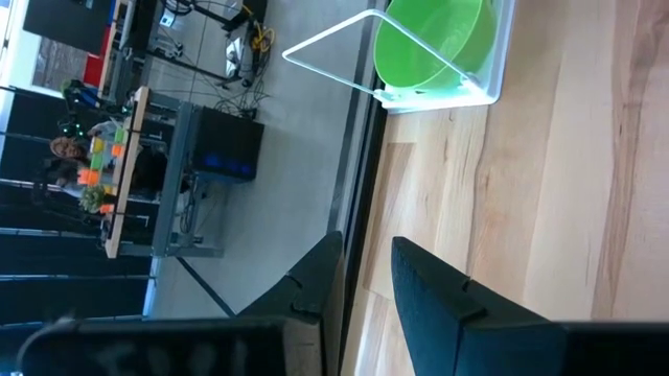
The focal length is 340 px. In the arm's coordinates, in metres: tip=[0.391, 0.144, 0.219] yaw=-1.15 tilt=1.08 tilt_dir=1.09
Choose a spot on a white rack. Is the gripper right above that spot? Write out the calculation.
White rack: pixel (477, 92)
Spot straight below the gripper: (580, 298)
Offset right in the image ≈ -0.028 m
Offset up in the image ≈ 0.180 m
Image right, in the arm's axes = (cos(yaw), sin(yaw)) = (cos(-1.15), sin(-1.15)) = (0.408, -0.913)
Image up, in the arm's axes = (-sin(yaw), cos(yaw)) = (0.913, 0.408)
Move = offset right × image right + offset up × image up = -0.028 × (0.408, -0.913) + 0.180 × (0.913, 0.408) = (0.153, 0.099) m
New position = tip + move = (0.391, 0.144) + (0.153, 0.099) = (0.544, 0.243) m
Distance to move = √(0.153² + 0.099²) = 0.182 m
Lined up (within 0.02 m)? 0.182 ≥ 0.02, so no
